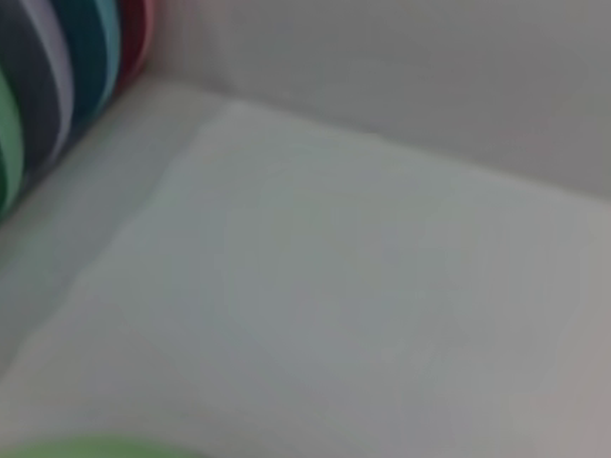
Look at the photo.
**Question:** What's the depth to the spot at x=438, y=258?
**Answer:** About 37.6 cm.

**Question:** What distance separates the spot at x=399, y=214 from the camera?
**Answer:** About 39.4 cm.

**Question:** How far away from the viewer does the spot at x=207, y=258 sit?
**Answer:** About 39.1 cm.

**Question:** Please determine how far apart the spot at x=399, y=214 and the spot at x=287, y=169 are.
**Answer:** About 6.3 cm.

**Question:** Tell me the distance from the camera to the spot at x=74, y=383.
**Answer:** About 35.7 cm.

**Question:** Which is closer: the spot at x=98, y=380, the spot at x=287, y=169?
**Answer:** The spot at x=98, y=380.

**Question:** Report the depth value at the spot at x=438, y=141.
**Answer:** About 40.9 cm.

